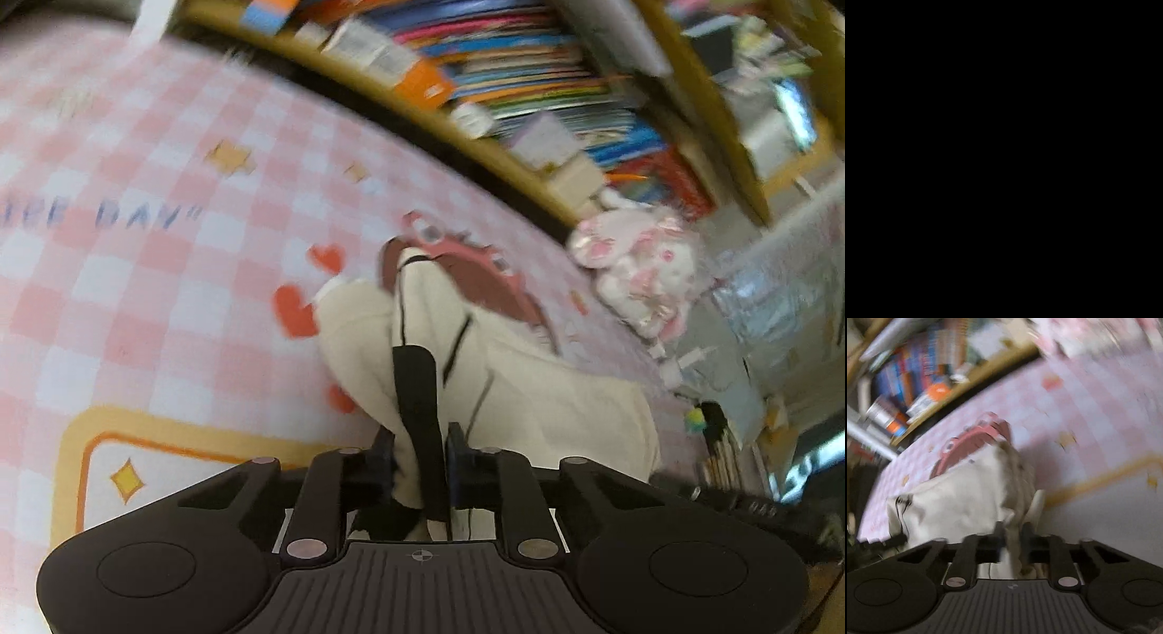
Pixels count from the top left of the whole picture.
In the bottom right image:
please estimate depth for the dark drawstring at 901,508
=> 8.6 inches
If I drew a straight line from the spot at 1059,346 to the dark drawstring at 901,508, how long would it be?
=> 14.5 inches
So how far away from us is the spot at 1096,597 in this picture?
=> 1.8 inches
